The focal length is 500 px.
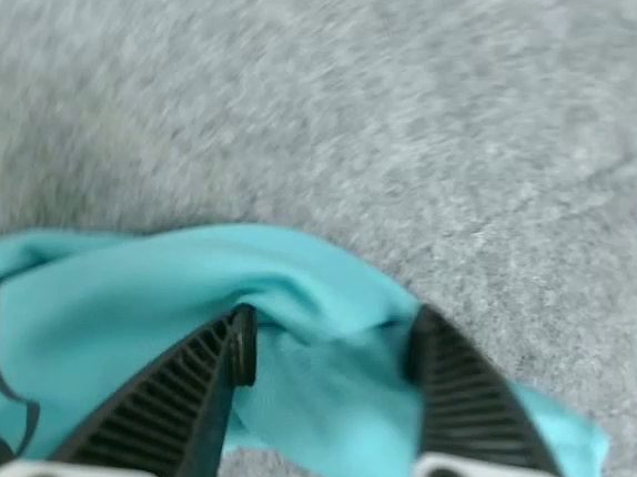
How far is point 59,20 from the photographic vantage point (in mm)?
202

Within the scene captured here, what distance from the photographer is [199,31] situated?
0.619 feet

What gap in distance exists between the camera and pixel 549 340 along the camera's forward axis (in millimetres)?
156

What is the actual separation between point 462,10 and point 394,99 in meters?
0.037

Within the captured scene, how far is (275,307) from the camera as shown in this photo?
0.465 ft

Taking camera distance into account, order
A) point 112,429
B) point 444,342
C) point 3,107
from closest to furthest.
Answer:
point 112,429, point 444,342, point 3,107

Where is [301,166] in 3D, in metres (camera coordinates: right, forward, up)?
(-0.006, 0.177, 0.025)

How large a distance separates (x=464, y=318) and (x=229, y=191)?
9.2 cm

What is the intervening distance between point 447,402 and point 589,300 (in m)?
0.086

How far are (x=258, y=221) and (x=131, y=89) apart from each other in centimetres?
7.3

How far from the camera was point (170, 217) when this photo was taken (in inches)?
7.28

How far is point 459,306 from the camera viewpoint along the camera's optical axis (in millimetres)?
162

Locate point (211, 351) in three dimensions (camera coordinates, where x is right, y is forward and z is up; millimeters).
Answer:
(-24, 112, -25)

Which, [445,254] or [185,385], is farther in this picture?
[445,254]

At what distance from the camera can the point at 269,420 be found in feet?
0.459

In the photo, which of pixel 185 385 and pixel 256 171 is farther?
pixel 256 171

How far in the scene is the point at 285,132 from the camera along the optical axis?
17.9cm
